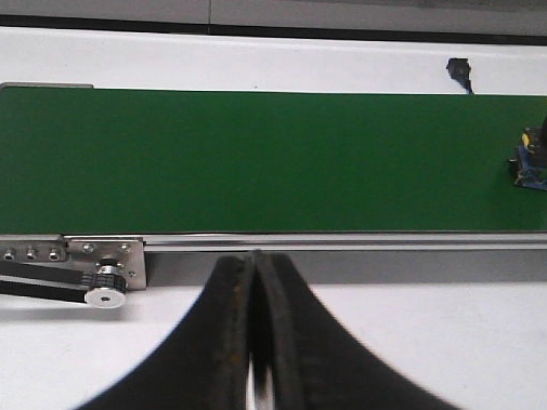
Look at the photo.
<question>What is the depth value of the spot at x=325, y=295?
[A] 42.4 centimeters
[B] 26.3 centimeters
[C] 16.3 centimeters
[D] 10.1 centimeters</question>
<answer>A</answer>
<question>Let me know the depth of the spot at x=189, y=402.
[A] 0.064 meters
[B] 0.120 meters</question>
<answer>A</answer>
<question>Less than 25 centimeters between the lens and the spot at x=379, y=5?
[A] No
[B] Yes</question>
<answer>A</answer>
